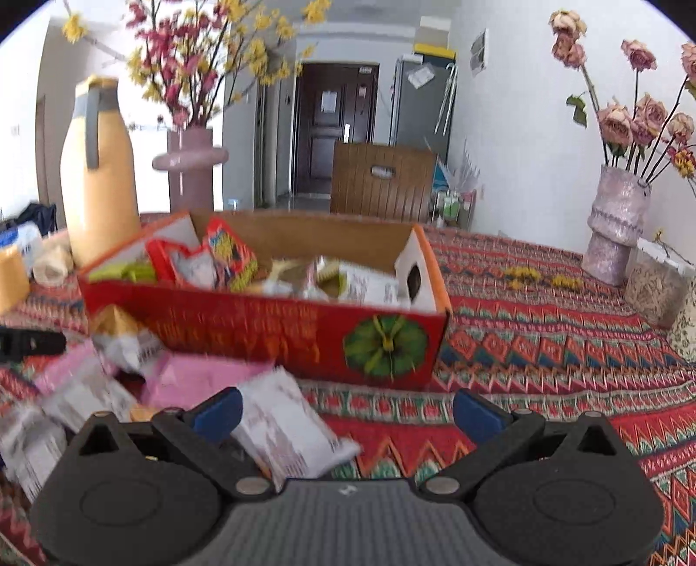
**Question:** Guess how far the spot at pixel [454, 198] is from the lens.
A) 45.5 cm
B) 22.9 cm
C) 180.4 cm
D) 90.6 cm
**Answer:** C

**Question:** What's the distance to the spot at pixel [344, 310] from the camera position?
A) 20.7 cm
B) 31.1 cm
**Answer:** A

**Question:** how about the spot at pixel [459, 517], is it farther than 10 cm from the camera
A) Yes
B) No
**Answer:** B

